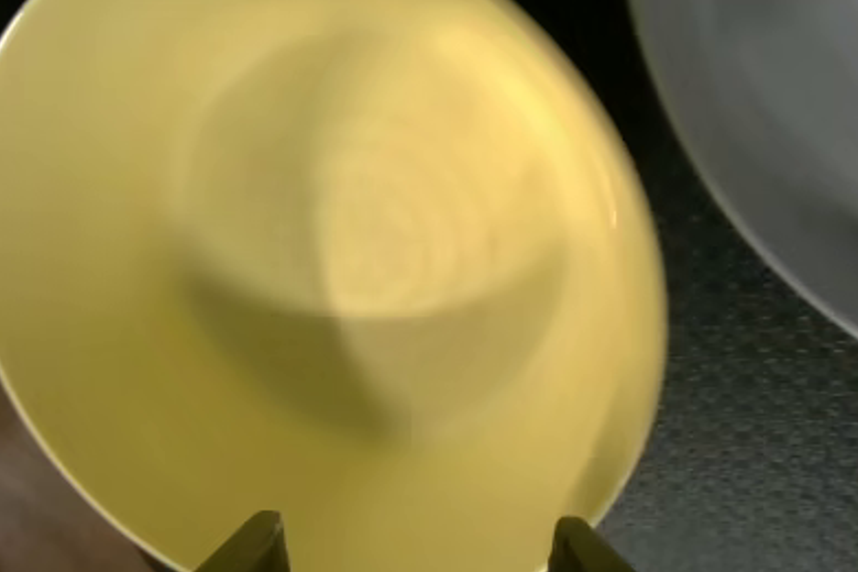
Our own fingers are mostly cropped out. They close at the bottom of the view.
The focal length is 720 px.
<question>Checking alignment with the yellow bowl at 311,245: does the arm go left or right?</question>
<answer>left</answer>
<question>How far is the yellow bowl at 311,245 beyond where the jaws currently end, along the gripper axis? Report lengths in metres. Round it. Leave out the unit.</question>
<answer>0.07</answer>
